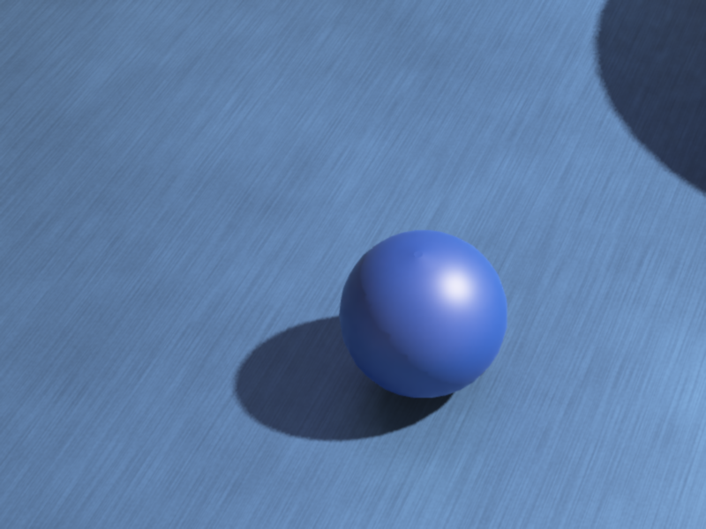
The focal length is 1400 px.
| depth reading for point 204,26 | 0.458 m |
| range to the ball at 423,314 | 0.311 m |
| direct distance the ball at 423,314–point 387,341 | 0.010 m |
